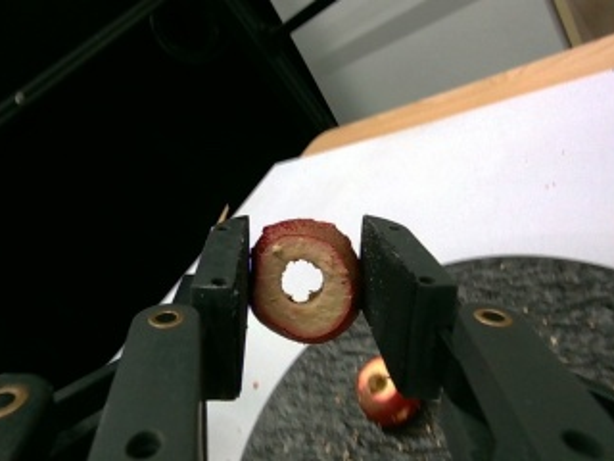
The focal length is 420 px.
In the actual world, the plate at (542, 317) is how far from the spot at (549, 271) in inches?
about 0.8 inches
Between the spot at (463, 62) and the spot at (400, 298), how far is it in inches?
about 60.8 inches
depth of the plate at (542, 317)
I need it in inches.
about 7.3 inches
